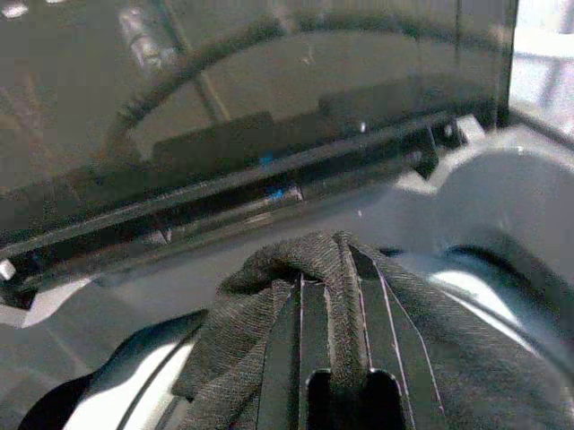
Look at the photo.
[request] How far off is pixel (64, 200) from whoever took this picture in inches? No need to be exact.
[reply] The depth is 9 in.
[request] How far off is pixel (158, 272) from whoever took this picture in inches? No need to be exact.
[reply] The depth is 10 in.
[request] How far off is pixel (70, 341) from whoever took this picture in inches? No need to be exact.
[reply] The depth is 10 in.
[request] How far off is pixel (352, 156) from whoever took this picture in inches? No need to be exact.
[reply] The depth is 10 in.
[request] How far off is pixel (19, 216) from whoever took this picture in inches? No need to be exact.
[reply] The depth is 9 in.
